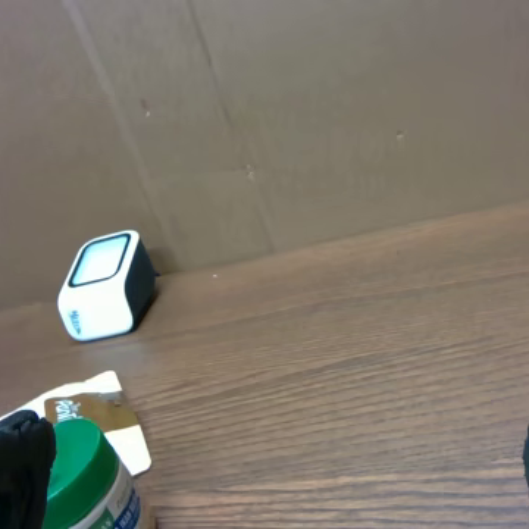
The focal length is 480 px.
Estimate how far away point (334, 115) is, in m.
0.569
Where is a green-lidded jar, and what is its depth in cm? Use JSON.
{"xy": [91, 492], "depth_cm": 25.4}
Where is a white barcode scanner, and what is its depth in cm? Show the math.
Position in the image: (105, 299)
Endpoints: (58, 303), (154, 271)
Size in pixels = sqrt((154 - 58)^2 + (303 - 271)^2) = 101 px
True size: about 12.2 cm
Depth = focal length * true size / size in pixels = 480 * 12.2 / 101 = 58.0 cm
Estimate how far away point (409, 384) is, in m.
0.361
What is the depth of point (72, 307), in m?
0.558
